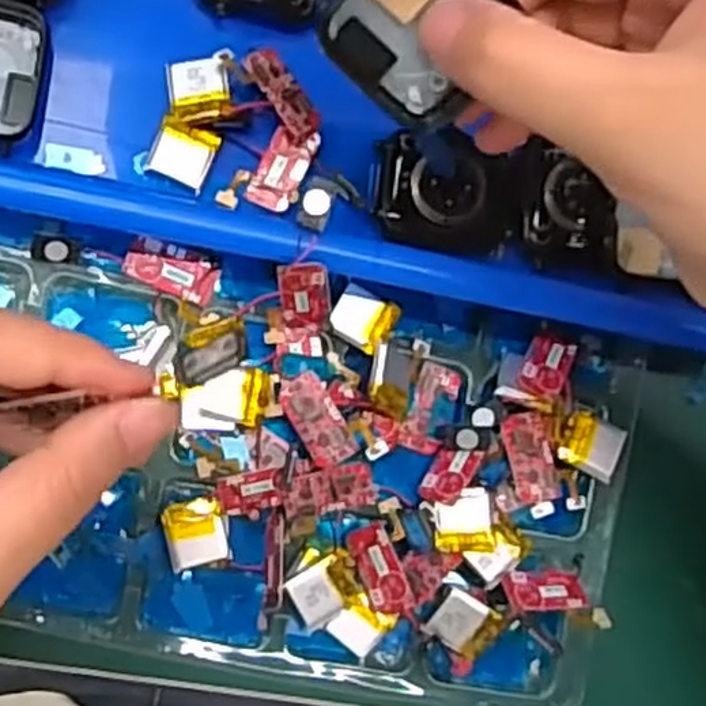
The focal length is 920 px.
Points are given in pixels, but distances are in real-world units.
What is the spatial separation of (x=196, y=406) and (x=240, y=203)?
6.5 cm

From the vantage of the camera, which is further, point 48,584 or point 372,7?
point 48,584

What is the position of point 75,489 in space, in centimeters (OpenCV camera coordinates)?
(-5.6, 2.7, 17.7)

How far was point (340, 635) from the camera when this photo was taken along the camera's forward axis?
0.982 feet

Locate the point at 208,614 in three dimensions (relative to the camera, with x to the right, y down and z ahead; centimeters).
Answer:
(-4.7, 8.4, 28.6)

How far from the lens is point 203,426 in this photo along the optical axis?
284 millimetres

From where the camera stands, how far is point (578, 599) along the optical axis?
30.7cm

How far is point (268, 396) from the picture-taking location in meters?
0.293

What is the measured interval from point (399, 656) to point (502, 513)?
2.30 inches

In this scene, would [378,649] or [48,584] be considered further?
[378,649]

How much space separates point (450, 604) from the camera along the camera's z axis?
0.988ft

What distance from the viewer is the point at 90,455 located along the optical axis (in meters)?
0.179

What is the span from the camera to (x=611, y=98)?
0.207m

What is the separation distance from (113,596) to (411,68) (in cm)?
17.6

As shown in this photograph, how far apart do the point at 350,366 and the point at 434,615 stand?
0.087 m

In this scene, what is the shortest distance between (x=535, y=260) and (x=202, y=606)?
6.14 inches

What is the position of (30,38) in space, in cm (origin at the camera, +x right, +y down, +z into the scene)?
(-9.8, -9.4, 27.7)

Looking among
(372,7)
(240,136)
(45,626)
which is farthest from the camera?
(240,136)

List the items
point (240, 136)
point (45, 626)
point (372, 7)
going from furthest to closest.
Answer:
1. point (240, 136)
2. point (45, 626)
3. point (372, 7)

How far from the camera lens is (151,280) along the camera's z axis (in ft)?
0.934

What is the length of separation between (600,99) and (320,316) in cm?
11.0

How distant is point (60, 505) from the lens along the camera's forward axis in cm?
17.6
